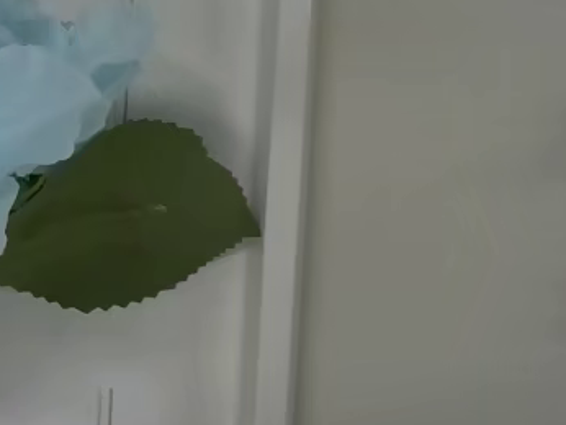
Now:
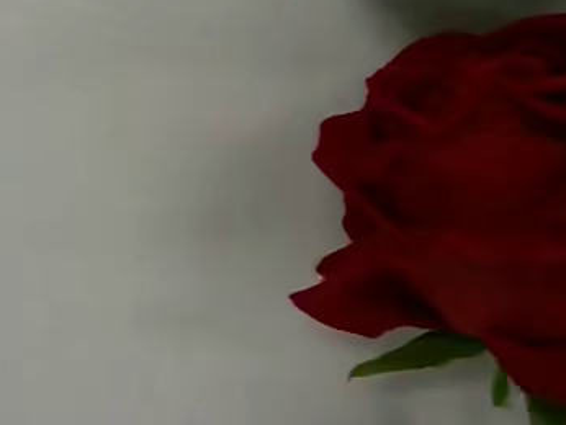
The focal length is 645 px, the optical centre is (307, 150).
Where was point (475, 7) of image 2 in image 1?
out of view
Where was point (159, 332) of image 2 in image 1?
[555, 333]
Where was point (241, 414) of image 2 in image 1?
out of view
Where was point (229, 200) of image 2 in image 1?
out of view
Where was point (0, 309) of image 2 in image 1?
[468, 320]
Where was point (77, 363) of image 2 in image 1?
[509, 351]
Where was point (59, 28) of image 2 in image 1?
[513, 154]
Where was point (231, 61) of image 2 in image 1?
out of view
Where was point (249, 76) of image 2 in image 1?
out of view
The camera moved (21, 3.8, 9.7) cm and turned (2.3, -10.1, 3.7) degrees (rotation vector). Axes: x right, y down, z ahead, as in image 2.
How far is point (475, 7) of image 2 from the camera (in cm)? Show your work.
In image 1: out of view, so can't triangulate
Estimated depth ≈ 17.1 cm
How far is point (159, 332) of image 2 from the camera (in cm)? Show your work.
In image 1: (555, 333)
Lens distortion: small
With the camera's turn undone = (555, 333) rotated by (-2.3, 10.1, -3.7) degrees = (715, 358)
Shift in x = 715 - 159 = 556 px
Pixels from centre = 715 - 307 = 408 px
Depth = (focal length * move right - pixels from centre * move ahead) / shift = (645 * 21 - 408 * 9.7) / 556 = (13545 - 3957.6) / 556 = 9587.4 / 556 = 17.2 cm
